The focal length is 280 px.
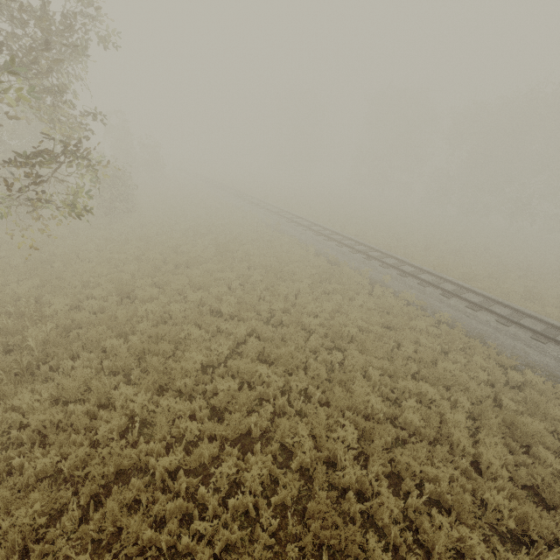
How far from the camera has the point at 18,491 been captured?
480 centimetres

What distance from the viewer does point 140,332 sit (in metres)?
8.73

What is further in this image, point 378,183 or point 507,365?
point 378,183

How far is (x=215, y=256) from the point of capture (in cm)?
1519

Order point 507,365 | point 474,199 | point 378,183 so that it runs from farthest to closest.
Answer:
point 378,183 → point 474,199 → point 507,365

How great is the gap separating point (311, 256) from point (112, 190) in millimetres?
13355

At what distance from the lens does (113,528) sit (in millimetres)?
4344

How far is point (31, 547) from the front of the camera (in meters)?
4.07

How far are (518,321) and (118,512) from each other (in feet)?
46.8

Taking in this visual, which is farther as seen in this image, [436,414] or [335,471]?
[436,414]

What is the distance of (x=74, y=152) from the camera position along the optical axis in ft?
22.1

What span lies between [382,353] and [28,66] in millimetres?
12948

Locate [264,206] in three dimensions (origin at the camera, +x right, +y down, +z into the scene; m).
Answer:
(-1.54, -7.45, 28.20)

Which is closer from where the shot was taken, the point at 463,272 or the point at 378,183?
the point at 463,272

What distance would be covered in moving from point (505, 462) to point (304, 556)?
197 inches

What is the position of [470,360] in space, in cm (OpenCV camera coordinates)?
(654, 278, 962)

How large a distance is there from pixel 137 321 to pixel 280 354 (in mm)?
4917

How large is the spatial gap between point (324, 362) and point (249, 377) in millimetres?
2580

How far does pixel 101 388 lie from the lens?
20.7ft

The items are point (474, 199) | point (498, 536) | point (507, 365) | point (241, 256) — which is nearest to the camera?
point (498, 536)

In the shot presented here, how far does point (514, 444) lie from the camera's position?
22.2 ft
